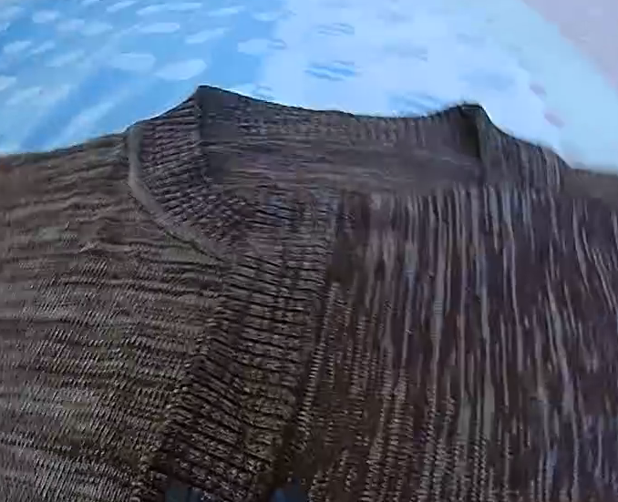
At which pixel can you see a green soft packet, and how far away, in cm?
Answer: green soft packet not found
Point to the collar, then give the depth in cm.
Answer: (315,151), 23.4 cm
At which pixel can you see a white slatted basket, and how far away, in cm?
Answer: no white slatted basket in view
